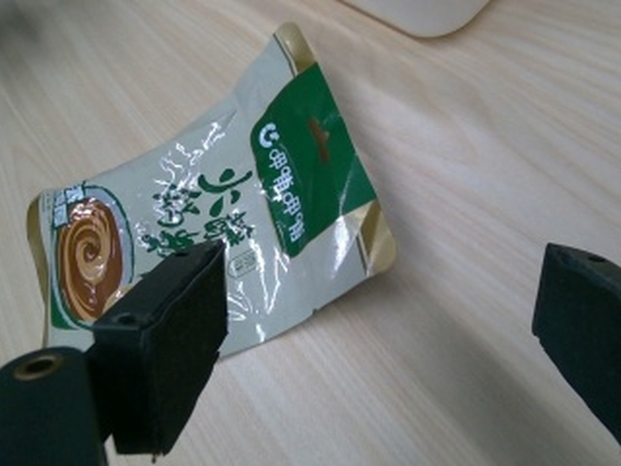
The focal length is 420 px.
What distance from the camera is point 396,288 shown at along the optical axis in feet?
0.530

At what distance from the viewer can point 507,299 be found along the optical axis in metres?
0.145

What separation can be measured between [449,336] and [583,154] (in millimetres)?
87

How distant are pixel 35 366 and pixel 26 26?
1.257 feet

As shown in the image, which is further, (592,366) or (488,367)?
(488,367)

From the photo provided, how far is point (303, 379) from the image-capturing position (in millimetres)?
161

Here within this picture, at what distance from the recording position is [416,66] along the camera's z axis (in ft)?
0.651

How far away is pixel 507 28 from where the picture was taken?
0.188 meters

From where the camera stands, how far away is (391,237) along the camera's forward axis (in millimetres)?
145

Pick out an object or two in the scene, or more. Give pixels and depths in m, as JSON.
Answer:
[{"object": "pouch", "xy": [220, 212], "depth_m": 0.198}]

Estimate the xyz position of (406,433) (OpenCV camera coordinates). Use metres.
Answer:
(0.033, 0.068, 0.141)

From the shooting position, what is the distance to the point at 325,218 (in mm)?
163

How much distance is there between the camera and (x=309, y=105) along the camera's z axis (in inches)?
7.13

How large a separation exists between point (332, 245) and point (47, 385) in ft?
0.356

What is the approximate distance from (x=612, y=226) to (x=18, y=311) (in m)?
0.277

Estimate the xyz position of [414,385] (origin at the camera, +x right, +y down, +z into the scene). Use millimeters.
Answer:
(37, 54, 146)

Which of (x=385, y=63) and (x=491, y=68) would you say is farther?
(x=385, y=63)
